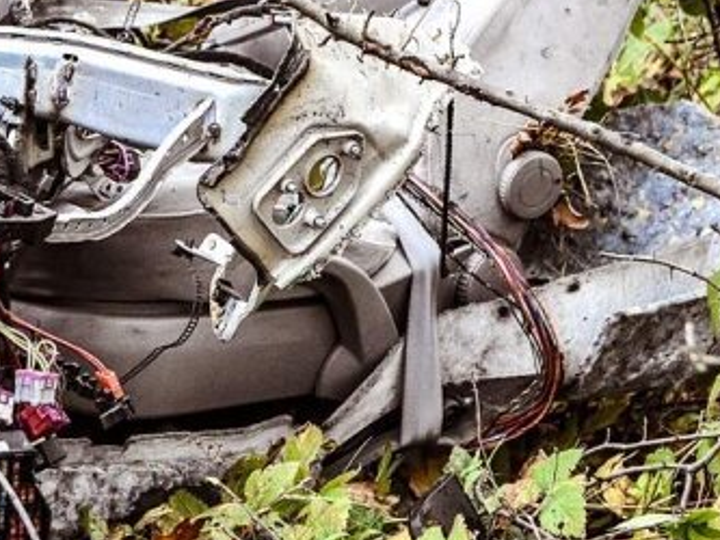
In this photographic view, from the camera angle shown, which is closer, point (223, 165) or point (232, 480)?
point (223, 165)

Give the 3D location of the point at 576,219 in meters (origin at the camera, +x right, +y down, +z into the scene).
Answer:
(0.44, -0.11, 3.35)

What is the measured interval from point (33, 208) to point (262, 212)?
13.4 inches

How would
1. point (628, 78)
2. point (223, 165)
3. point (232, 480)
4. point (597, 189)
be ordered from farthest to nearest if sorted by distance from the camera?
point (628, 78), point (597, 189), point (232, 480), point (223, 165)

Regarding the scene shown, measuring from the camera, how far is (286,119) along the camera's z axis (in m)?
2.29

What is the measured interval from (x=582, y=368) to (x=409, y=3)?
94 centimetres

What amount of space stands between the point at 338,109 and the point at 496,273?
2.83 ft

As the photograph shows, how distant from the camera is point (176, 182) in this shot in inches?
107

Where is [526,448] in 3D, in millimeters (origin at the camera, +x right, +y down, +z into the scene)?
(319, 344, 3181)

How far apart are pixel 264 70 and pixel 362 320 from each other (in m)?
0.66

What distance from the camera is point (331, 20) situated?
81.5 inches

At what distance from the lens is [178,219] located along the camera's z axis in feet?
8.71

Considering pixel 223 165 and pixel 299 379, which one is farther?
pixel 299 379

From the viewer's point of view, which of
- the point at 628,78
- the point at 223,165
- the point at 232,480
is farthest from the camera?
the point at 628,78

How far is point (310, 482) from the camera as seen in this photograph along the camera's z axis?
2.81m

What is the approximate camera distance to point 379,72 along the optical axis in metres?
2.38

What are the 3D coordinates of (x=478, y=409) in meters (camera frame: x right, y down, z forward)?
(0.22, 0.26, 3.03)

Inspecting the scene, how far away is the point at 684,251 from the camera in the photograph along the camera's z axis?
309cm

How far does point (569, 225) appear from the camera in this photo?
11.0 feet

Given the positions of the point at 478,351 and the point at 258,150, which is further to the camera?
the point at 478,351

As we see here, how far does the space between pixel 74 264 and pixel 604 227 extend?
1.24 metres

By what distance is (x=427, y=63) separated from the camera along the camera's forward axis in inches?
84.8

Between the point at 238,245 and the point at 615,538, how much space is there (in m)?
0.94
